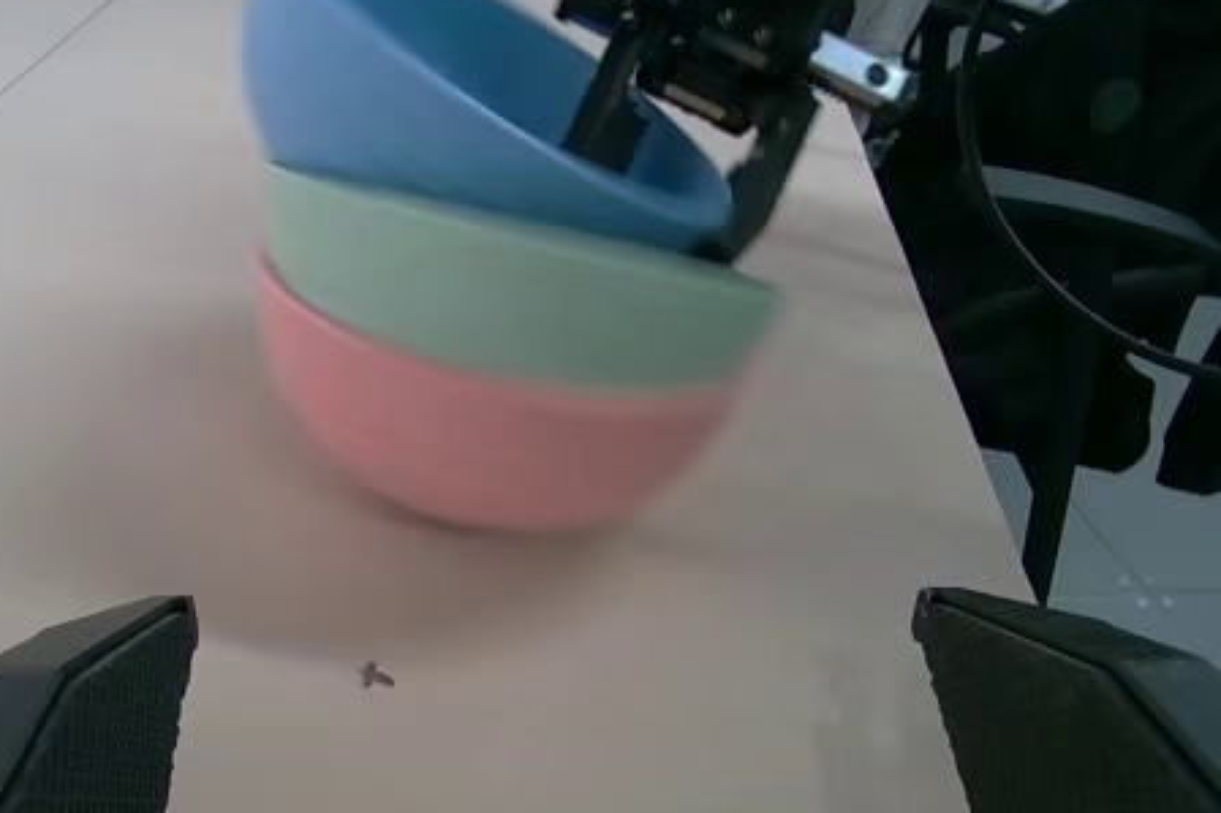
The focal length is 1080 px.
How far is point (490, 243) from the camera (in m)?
0.219
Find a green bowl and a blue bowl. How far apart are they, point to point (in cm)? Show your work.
Green bowl: pixel (479, 292), depth ~ 22.6 cm
Blue bowl: pixel (401, 80), depth ~ 21.4 cm
Gap in the image plane ~ 4.3 cm
Depth gap = 22.6 - 21.4 = 1.2 cm
Distance = sqrt(gap in the image plane**2 + depth gap**2) = sqrt(4.3**2 + 1.2**2) = 4.5 cm
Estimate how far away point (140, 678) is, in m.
0.087
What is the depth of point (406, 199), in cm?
22.4
